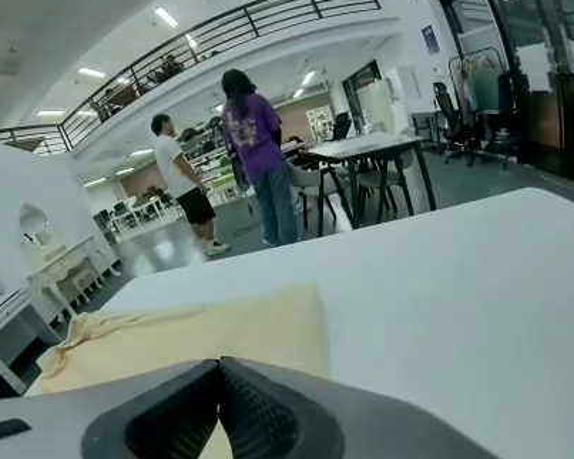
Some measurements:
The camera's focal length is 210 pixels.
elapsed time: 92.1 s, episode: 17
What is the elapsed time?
92.1 s
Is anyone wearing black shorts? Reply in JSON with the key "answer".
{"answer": "yes"}
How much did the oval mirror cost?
I can't tell the mirror's price from the photo.
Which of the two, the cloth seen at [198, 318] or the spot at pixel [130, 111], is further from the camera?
The spot at pixel [130, 111]
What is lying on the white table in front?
A pale yellow cloth is lying on the white table.
